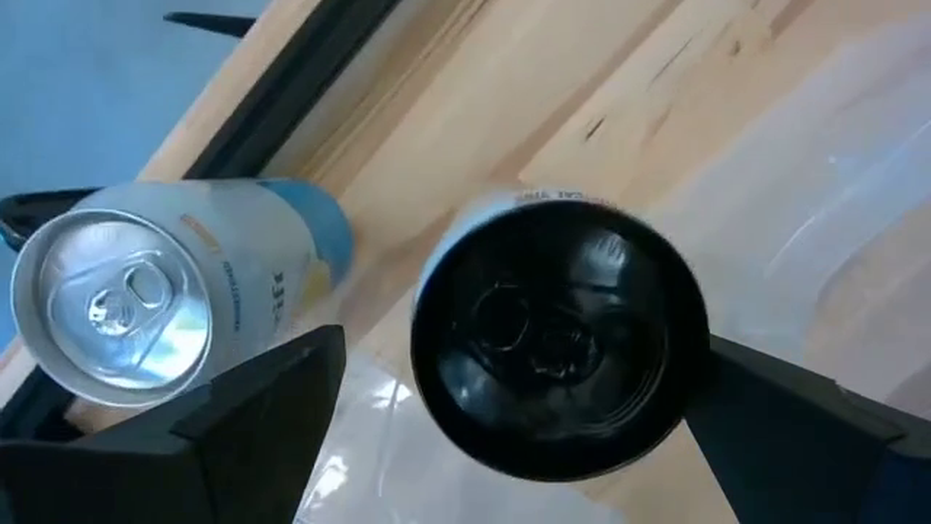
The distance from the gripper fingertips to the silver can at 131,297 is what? 9.8 cm.
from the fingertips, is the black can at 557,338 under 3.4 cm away Yes.
